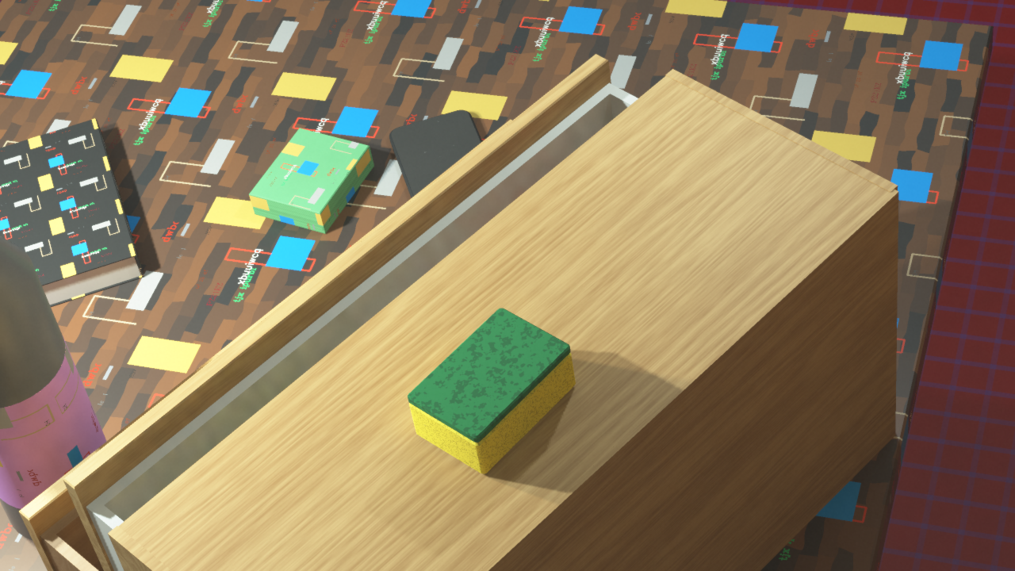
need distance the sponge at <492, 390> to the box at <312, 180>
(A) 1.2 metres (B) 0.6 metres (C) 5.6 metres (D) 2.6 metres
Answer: B
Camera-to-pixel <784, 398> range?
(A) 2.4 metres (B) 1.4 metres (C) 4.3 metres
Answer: B
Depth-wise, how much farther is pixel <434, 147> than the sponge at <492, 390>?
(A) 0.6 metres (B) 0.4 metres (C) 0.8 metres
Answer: A
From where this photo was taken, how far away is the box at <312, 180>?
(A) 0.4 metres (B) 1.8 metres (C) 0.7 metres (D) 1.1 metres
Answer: B
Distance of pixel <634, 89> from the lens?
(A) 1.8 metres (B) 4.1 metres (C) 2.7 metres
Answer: A
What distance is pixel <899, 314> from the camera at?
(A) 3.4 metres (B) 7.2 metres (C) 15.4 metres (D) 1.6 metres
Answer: D
